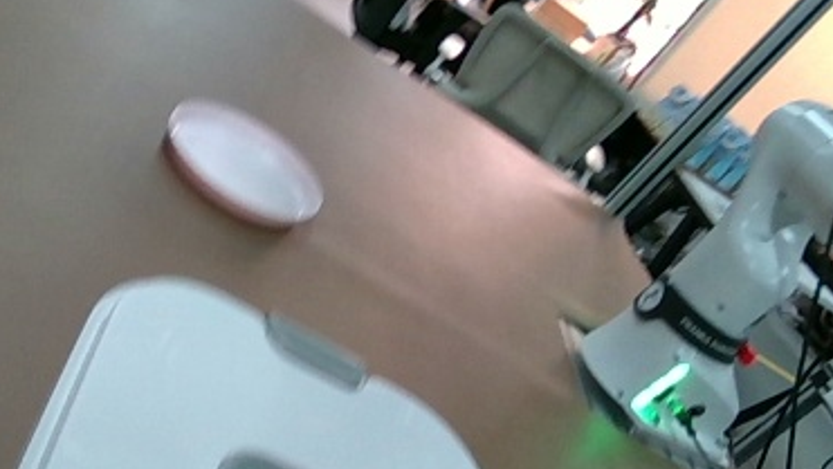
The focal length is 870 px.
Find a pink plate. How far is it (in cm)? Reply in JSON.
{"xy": [230, 158], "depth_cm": 93.1}
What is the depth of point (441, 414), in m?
0.830
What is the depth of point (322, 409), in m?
0.452
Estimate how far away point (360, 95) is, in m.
1.425
